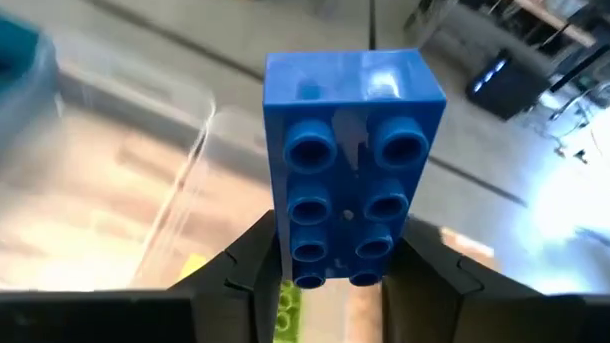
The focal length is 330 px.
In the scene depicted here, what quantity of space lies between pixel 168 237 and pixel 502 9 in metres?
3.495

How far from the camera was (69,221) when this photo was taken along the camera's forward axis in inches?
10.04

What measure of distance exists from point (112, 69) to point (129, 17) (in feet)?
6.098

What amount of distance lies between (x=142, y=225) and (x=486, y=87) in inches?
133.61

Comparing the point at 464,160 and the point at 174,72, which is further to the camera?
the point at 464,160

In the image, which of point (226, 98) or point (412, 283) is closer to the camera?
point (412, 283)

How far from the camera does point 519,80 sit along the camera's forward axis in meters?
2.905

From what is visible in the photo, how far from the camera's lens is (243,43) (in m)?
2.088

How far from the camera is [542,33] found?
2.926m

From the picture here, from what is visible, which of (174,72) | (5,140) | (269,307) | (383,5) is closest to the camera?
(269,307)

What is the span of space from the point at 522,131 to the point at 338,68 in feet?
12.656

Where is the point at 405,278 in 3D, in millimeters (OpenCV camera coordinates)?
(25, 27, 82)

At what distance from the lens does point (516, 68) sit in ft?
9.336

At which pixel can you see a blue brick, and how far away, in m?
[347,169], 0.070 m

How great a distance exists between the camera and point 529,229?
7.370 feet

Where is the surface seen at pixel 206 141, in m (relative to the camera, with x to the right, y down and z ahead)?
(-0.102, -0.031, 0.335)

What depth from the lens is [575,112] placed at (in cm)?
402.6

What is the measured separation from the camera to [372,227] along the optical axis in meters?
0.083
